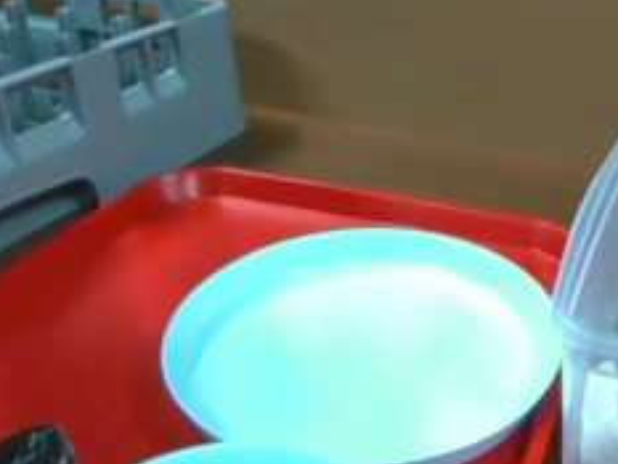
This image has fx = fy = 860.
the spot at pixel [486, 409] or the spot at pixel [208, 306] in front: the spot at pixel [486, 409]
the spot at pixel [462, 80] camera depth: 24.9 inches
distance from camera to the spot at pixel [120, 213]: 21.7 inches
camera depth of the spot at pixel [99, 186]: 22.5 inches
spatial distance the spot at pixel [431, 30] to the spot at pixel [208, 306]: 11.4 inches
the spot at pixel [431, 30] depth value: 24.7 inches
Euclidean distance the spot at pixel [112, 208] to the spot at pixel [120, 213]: 0.2 inches
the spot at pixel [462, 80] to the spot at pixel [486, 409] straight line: 12.6 inches
